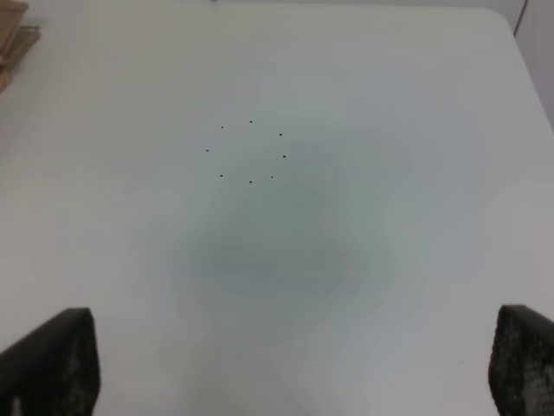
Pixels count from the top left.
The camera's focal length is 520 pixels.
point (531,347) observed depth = 4 in.
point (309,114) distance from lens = 22 in.
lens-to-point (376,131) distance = 21 in.
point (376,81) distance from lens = 23 in.
